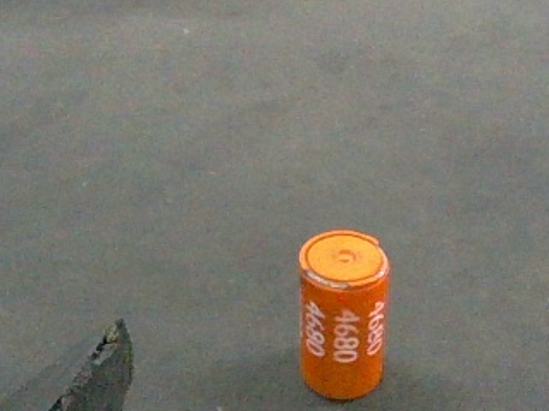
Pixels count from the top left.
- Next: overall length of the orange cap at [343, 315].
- 9.2 cm
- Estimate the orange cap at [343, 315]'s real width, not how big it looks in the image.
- 4.3 cm
